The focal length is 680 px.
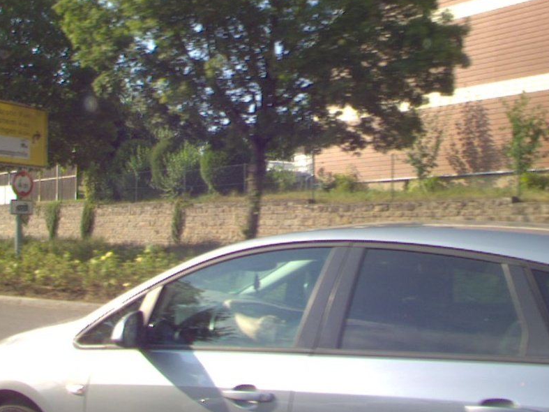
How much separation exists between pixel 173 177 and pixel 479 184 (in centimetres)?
1247

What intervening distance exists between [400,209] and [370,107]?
714cm

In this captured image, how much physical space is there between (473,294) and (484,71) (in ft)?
65.1

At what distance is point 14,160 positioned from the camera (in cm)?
1554

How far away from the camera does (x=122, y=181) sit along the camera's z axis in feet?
98.9

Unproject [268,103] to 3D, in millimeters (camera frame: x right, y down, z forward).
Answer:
(-118, -1774, 12372)

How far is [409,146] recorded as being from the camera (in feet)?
36.1

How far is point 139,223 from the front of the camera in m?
27.5

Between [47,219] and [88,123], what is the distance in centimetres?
1732

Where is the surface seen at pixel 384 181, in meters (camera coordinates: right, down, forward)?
(3.72, -0.79, 23.47)

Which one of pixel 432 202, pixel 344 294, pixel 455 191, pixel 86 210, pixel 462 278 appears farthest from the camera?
pixel 86 210

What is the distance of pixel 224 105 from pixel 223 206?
40.3 ft

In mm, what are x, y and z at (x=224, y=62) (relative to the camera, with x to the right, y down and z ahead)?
(-814, -2229, 11063)

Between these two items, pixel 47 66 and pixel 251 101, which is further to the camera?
pixel 47 66

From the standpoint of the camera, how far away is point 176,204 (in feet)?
83.9

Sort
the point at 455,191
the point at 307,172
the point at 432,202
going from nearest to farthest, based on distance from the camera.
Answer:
1. the point at 432,202
2. the point at 455,191
3. the point at 307,172

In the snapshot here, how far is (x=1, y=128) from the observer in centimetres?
1523

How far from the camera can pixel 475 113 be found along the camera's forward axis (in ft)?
69.3

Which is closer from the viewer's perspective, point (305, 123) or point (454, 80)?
point (454, 80)

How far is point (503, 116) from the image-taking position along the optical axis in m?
20.5

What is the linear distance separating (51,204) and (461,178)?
2016 centimetres

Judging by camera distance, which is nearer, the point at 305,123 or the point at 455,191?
the point at 305,123

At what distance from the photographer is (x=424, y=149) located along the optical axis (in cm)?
2138
